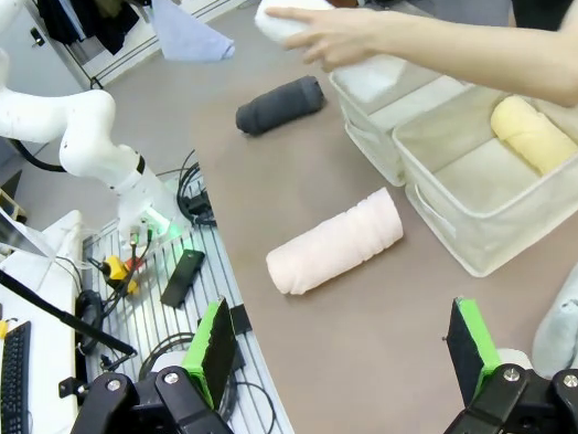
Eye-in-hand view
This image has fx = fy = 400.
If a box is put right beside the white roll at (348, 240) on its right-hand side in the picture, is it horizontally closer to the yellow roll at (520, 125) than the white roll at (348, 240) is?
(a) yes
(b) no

a

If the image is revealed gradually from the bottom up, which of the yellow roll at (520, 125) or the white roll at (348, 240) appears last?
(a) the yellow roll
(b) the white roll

a

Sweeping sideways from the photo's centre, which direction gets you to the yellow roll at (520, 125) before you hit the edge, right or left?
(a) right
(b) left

a

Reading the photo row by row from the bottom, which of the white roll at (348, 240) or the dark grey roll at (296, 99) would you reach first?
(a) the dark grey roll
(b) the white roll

b

